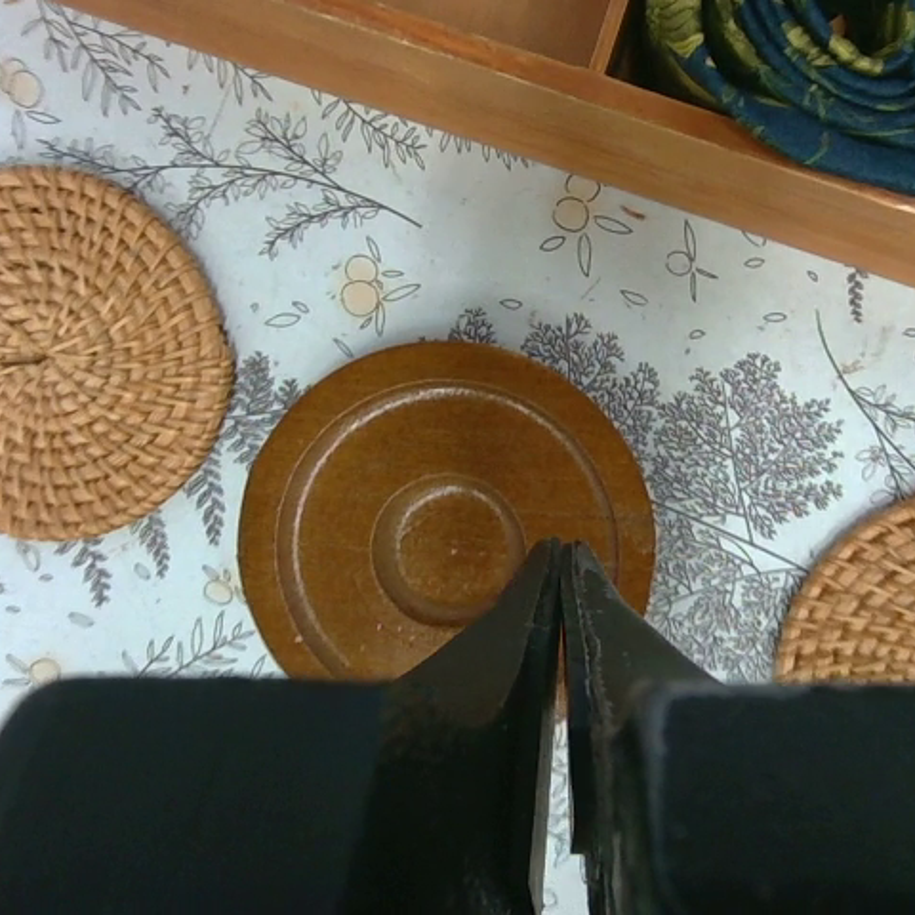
left shift needed to align gripper with the tan woven coaster at (90,361)? (yes/no)
Answer:
Yes
how far forward must the claw go to be level with the tan woven coaster at (90,361)
Answer:
65 mm
